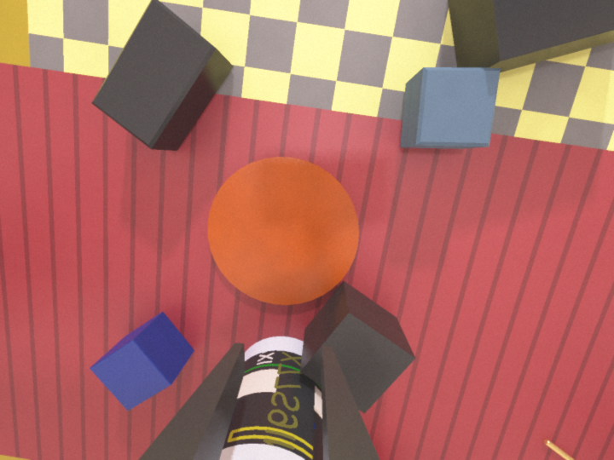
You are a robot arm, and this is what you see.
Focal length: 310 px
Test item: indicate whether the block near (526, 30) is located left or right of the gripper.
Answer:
right
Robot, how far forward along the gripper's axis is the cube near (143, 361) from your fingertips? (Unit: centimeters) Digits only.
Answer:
3.5
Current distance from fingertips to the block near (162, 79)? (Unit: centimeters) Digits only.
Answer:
13.2
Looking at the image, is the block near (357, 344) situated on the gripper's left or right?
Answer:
right
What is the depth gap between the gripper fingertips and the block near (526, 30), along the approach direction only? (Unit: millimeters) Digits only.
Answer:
25
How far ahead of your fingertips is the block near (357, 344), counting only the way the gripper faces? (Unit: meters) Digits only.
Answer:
0.024
